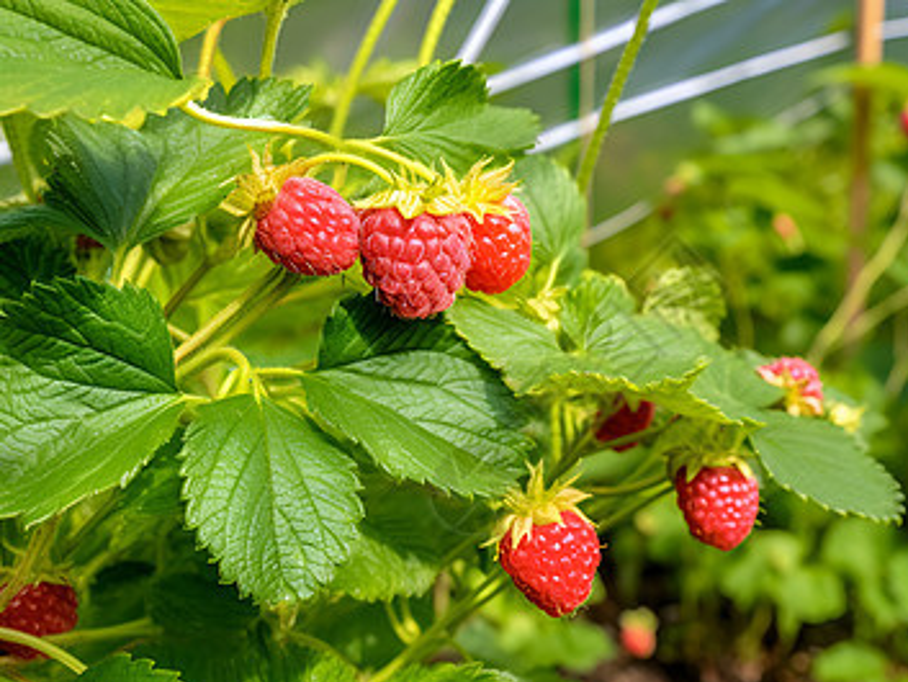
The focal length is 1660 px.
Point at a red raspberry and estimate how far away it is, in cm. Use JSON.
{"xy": [415, 261], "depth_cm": 29.7}
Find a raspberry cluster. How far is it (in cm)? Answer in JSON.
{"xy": [394, 245], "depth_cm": 29.9}
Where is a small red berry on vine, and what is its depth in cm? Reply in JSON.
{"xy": [549, 546], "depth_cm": 33.6}
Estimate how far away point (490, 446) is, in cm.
31.6
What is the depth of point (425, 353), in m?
0.320
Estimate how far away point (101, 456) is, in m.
0.291
